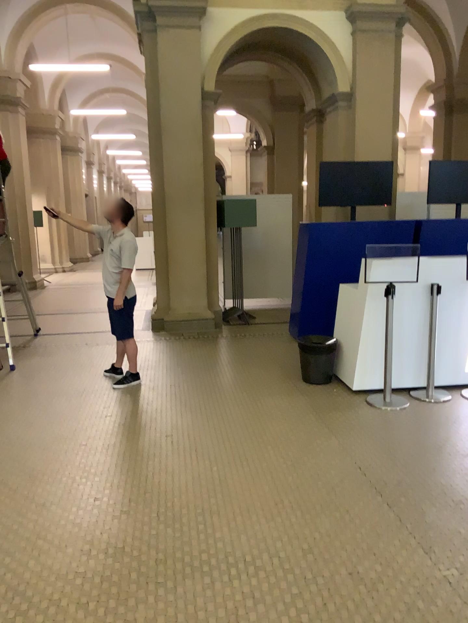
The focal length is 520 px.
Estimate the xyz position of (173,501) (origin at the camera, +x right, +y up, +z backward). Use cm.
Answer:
(-34, -105, -282)

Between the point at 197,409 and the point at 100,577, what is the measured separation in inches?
78.1

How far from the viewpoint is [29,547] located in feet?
8.02

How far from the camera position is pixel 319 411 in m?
4.09

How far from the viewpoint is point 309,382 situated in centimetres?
468

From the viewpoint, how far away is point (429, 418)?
3924mm

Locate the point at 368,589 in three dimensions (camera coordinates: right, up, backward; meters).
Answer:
(0.55, -1.15, -2.13)

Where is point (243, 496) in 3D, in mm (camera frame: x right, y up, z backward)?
(48, -1032, -2859)

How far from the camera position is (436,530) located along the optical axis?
252 cm

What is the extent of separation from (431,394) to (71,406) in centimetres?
303

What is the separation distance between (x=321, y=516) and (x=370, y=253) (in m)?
2.24

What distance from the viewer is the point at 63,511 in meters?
2.74

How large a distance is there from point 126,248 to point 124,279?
0.97 ft

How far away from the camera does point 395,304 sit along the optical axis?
4207 millimetres

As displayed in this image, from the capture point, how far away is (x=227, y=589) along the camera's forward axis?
2.15 m

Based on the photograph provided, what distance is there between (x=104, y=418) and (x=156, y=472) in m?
1.02

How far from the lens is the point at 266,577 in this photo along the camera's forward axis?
2217 millimetres

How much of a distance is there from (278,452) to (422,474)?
0.89 m
